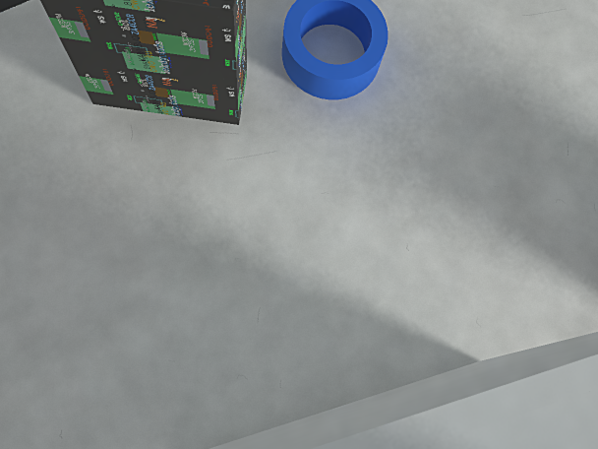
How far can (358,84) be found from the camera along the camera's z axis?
74.6 centimetres

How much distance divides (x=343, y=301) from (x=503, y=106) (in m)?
0.285

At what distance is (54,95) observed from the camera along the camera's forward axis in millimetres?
749

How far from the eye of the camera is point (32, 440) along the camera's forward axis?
657mm

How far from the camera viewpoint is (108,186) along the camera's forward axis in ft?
2.383

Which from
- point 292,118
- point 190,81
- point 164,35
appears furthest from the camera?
point 292,118

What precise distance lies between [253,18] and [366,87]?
150 mm

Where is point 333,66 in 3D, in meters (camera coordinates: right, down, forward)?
(0.036, -0.164, 0.726)

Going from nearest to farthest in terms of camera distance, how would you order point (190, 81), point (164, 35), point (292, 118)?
1. point (164, 35)
2. point (190, 81)
3. point (292, 118)

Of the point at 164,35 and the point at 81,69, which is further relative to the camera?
the point at 81,69

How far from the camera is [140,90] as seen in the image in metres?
0.700

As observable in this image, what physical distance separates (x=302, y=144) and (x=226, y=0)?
235mm

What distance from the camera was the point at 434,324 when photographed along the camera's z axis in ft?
2.328

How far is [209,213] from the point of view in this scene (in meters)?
0.726

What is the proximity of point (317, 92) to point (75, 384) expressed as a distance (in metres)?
0.386

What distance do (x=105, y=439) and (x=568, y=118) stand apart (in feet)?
1.939

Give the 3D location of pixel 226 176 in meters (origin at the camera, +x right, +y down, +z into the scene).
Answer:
(-0.076, -0.050, 0.737)

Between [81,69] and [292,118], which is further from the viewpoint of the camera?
[292,118]

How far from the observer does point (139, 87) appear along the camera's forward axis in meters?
0.693

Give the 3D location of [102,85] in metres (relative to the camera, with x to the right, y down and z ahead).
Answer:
(-0.196, -0.139, 0.700)

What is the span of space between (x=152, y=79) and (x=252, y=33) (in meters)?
0.160

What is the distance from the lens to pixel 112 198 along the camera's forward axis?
2.373 feet
